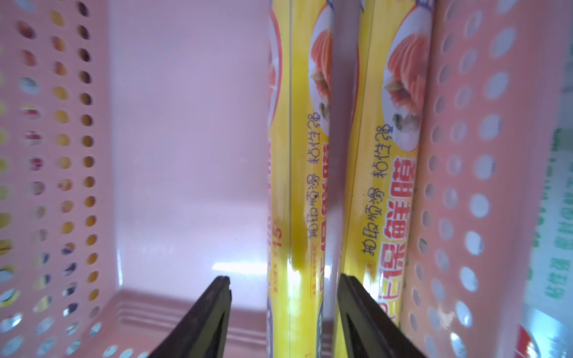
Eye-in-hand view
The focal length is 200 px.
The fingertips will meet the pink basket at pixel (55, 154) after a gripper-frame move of 15.8 centimetres left, 3.8 centimetres up and 6.6 centimetres forward.
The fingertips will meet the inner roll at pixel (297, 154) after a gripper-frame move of 0.7 centimetres right, 4.8 centimetres up and 4.3 centimetres forward.
